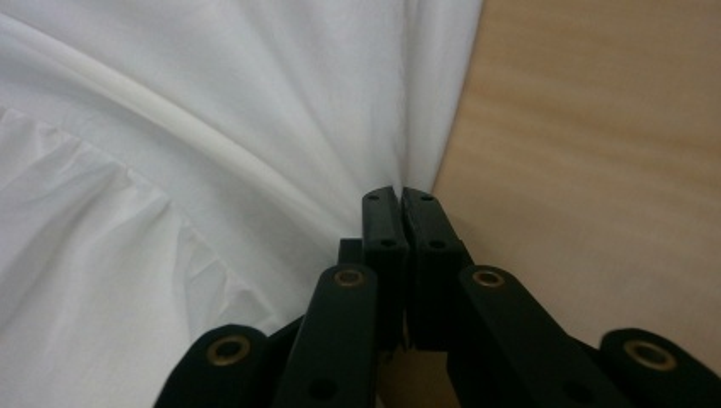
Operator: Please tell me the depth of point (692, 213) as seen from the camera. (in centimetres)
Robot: 12.0 centimetres
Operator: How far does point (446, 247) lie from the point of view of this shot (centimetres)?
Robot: 8.0 centimetres
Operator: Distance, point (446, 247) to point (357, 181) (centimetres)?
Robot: 7.6 centimetres
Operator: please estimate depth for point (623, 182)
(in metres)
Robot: 0.129 metres
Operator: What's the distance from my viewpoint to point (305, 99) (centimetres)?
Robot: 16.8 centimetres
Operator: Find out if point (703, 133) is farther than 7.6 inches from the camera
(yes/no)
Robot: no
